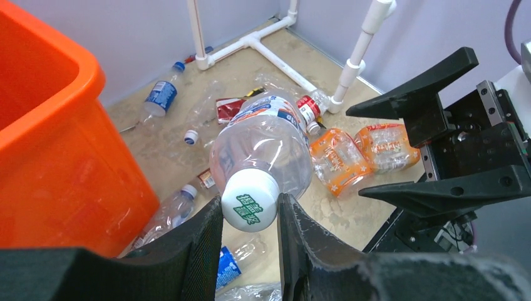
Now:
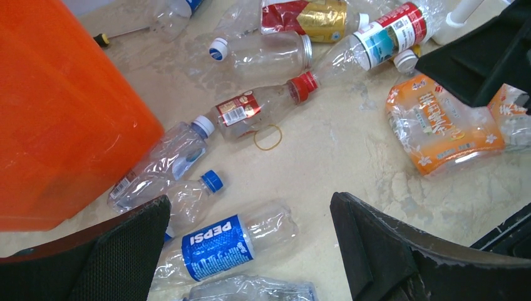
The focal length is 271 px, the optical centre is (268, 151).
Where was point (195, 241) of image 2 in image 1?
hidden
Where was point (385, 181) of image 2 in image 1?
[316, 206]
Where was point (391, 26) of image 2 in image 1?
[298, 110]
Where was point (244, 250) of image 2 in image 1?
[234, 267]
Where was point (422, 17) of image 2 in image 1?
[315, 103]
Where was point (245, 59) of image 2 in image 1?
[211, 142]
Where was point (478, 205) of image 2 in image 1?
[374, 210]
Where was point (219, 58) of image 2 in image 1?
[191, 143]
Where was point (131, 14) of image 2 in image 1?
[117, 119]
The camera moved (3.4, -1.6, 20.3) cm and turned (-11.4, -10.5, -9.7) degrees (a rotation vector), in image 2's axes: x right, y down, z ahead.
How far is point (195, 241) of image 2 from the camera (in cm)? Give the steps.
Match in image 1: hidden, so can't triangulate
Estimated depth ≈ 33.2 cm
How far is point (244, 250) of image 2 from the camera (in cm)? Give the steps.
Match in image 1: (234, 267)
Lens distortion: small
Without the rotation = (234, 267) rotated by (11.4, 10.5, 9.7) degrees = (271, 204)
Shift in y = 204 - 250 = -46 px
Pixels from centre = 204 - 151 = 53 px
Depth = (focal length × move down - pixels from centre × move ahead) / shift = (271 × (-1.6) - 53 × 20.3) / (-46) = (-433.6 - 1075.9) / (-46) = -1509.5 / (-46) = 32.8 cm
